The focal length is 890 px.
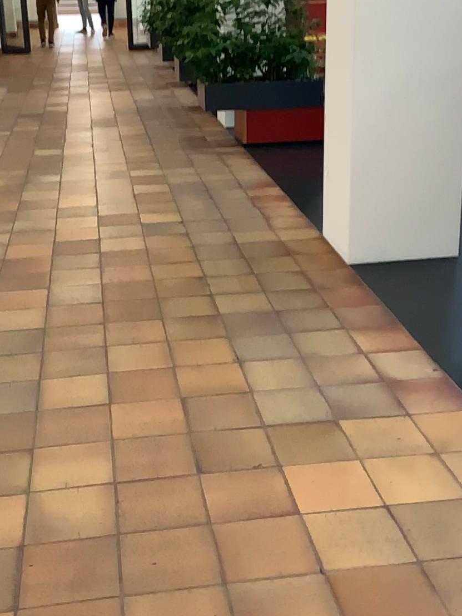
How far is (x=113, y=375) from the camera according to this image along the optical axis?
335cm

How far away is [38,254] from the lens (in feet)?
15.3

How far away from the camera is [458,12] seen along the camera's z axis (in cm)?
418

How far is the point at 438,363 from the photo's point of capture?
137 inches

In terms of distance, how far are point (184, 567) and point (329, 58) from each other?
269 cm

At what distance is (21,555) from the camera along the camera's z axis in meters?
2.39

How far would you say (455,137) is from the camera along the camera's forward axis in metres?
4.40

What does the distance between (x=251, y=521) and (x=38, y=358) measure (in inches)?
52.2

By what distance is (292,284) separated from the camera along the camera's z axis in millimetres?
4260

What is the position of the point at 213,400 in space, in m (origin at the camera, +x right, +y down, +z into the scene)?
(-0.06, 0.32, 3.17)

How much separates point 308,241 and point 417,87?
1.05 m

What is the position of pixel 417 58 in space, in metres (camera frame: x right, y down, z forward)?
(0.90, -1.20, 4.19)

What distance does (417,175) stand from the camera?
14.5ft

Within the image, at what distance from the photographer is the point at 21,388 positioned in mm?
3266

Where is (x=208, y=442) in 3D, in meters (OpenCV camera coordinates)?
(-0.07, 0.43, 2.91)

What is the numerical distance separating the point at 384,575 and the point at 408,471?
504mm
